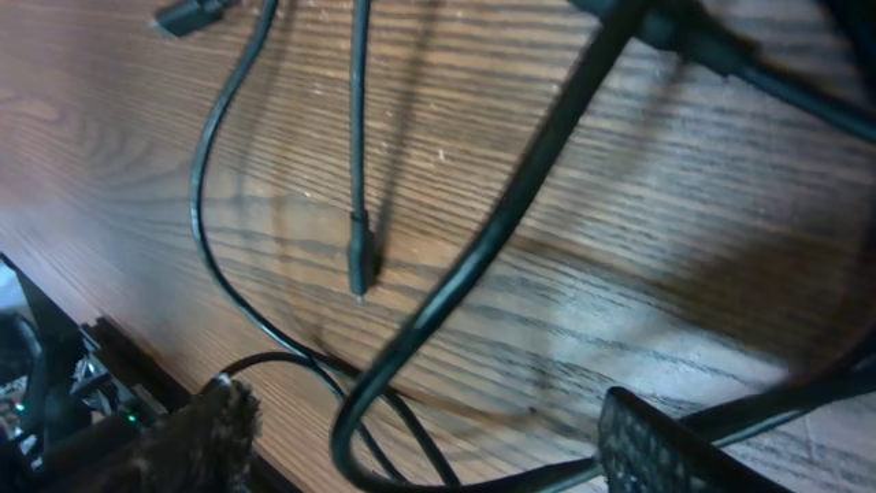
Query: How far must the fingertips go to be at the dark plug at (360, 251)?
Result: Roughly 7.8 cm
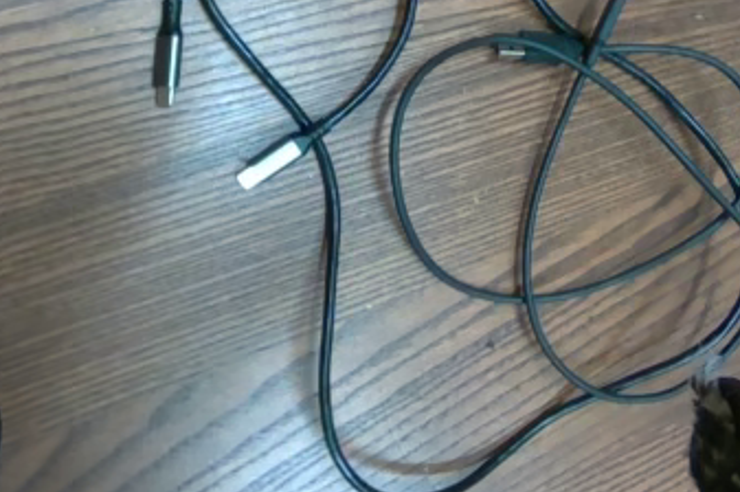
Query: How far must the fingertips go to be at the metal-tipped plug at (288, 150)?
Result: Roughly 20.8 cm
